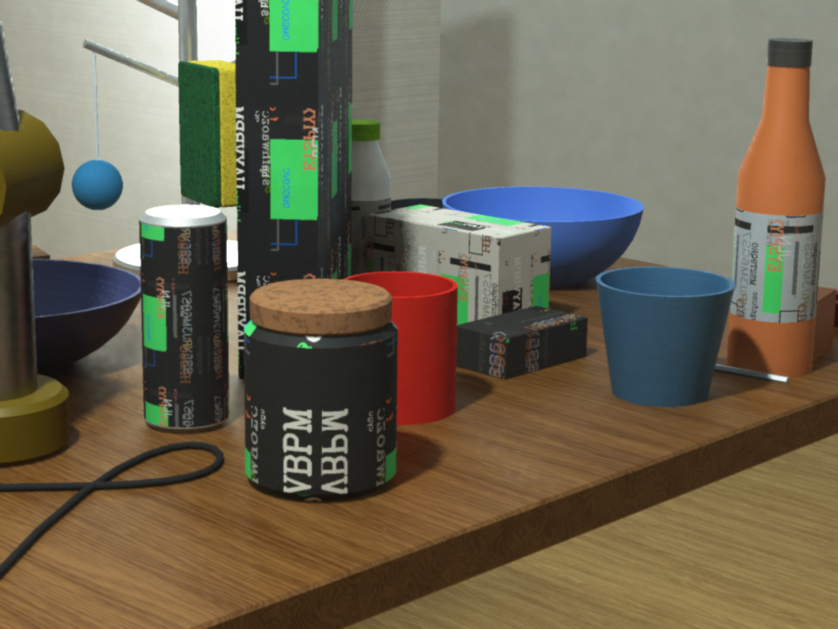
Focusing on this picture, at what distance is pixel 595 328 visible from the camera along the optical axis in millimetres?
1321

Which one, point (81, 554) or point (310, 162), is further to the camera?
point (310, 162)

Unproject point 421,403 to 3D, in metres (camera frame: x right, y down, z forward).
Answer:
(0.001, 0.056, 1.070)

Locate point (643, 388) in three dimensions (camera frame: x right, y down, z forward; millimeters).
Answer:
(147, 48, 1116)

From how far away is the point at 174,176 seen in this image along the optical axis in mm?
2481

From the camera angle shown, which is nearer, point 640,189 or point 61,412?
point 61,412

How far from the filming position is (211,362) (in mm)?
1041

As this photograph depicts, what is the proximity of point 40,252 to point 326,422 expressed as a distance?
0.483m

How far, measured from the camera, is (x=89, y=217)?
104.27 inches

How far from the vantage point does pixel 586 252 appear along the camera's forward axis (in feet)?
4.631

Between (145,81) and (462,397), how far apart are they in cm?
148.1

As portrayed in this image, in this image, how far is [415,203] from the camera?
65.68 inches

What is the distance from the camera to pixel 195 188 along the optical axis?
1.384 meters

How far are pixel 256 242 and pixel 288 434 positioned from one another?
250mm

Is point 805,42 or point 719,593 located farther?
point 719,593

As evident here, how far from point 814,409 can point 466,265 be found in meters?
0.290

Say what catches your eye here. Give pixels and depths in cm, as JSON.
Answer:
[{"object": "ball", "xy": [97, 184], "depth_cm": 142.5}]

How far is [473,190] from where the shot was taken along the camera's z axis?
5.030ft
